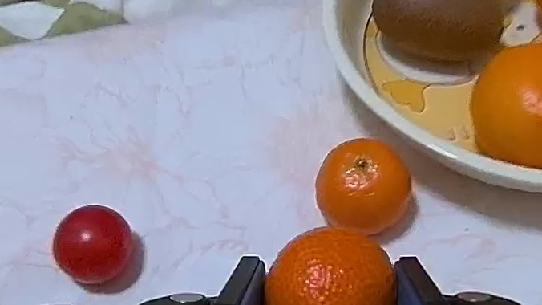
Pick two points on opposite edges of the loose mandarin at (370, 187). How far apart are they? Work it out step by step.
Actual span ~ 3.7 cm
Endpoints: (317, 173), (411, 198)
Span in pixels = sqrt((411 - 317)**2 + (198 - 173)**2) = 97 px
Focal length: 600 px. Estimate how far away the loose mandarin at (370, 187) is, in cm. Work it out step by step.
Depth = focal length * actual span / span in pixels = 600 * 3.7 / 97 = 22.9 cm
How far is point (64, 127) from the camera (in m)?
0.279
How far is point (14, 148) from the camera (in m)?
0.271
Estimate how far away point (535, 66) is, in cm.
22.5
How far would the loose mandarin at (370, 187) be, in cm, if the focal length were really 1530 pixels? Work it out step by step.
Depth = focal length * actual span / span in pixels = 1530 * 3.7 / 97 = 58.4 cm
